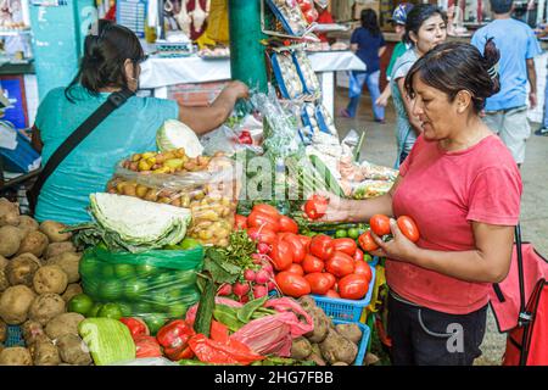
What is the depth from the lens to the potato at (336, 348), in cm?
247.7
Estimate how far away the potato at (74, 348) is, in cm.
213.9
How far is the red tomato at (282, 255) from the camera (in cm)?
283.6
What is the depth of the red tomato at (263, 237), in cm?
291.6
